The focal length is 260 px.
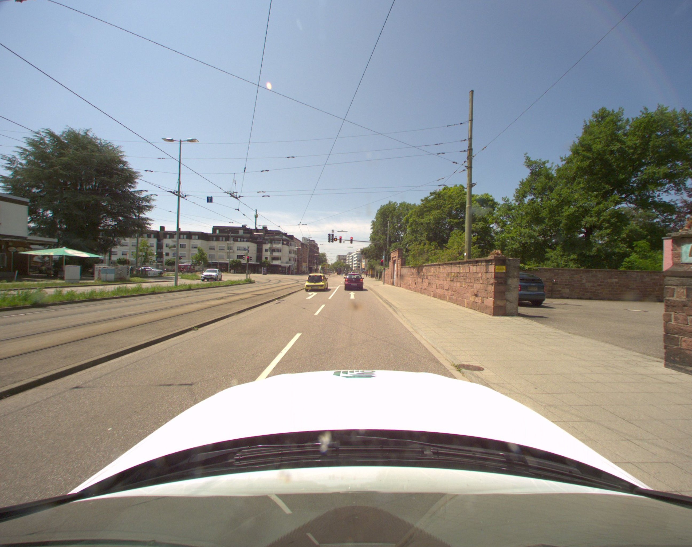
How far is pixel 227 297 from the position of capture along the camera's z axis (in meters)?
14.5

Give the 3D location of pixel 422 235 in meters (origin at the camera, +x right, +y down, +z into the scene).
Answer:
(8.54, -4.24, 30.81)

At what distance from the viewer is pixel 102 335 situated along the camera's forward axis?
595 centimetres

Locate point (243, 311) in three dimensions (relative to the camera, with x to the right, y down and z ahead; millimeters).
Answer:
(-4311, 1549, 10393)

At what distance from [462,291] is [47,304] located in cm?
1591

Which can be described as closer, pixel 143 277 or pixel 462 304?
pixel 462 304

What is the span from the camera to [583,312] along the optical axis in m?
10.1

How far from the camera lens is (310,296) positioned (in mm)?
16896

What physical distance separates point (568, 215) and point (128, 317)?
29759 mm

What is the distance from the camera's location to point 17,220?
2200cm

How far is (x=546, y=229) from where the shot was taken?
25.6m

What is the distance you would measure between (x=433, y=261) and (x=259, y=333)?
12.4m

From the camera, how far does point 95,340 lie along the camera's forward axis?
5.60 m

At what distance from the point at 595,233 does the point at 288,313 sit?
25.4 metres

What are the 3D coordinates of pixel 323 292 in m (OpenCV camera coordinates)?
(-2.05, 1.54, 19.70)

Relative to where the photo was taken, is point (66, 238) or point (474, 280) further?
point (66, 238)

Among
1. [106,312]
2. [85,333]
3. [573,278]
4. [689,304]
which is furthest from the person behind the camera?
[573,278]

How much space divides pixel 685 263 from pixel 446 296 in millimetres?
9008

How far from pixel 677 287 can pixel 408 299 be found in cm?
990

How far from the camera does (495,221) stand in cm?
3298

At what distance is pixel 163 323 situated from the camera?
7.31 meters

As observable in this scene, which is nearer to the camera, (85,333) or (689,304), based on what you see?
(689,304)

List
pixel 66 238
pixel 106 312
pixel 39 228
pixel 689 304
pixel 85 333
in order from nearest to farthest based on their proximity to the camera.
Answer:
1. pixel 689 304
2. pixel 85 333
3. pixel 106 312
4. pixel 39 228
5. pixel 66 238
